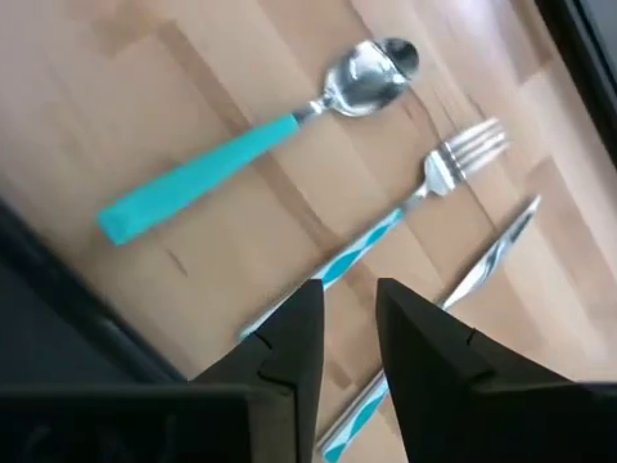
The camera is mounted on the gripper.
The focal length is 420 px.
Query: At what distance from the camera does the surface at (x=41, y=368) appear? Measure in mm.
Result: about 195 millimeters
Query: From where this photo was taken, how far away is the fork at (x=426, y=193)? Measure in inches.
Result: about 10.6 inches
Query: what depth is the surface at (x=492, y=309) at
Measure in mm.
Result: about 290 millimeters
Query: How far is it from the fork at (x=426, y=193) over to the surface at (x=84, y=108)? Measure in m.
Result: about 0.199 meters
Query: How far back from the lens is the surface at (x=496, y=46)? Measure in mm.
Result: about 286 millimeters
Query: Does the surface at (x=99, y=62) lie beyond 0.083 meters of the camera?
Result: yes
